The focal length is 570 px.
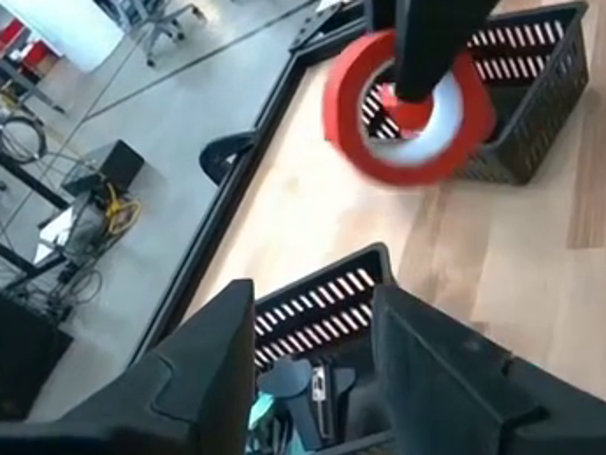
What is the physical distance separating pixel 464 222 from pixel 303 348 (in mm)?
131

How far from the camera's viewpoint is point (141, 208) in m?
3.01

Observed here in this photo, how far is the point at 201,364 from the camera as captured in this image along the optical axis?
0.07 meters

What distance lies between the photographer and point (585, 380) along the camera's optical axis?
0.27 m

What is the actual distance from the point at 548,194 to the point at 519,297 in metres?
0.07

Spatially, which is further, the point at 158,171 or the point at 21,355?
the point at 158,171

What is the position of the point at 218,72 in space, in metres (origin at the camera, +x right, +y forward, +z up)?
(-0.530, 3.487, 0.964)

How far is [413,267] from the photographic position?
369 mm

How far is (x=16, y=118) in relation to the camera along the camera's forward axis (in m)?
3.45

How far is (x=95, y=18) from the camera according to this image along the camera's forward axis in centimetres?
488.7

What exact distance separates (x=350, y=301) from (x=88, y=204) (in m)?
3.10

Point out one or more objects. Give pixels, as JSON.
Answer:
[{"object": "red roll", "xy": [406, 108]}]

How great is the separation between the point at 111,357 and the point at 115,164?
1329 millimetres

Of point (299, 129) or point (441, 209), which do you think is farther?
point (299, 129)

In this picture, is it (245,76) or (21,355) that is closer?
(21,355)

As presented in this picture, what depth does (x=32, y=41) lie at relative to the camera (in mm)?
4684

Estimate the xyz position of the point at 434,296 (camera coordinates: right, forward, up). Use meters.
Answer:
(0.077, 0.346, -0.040)

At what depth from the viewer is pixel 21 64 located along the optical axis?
4.67 m
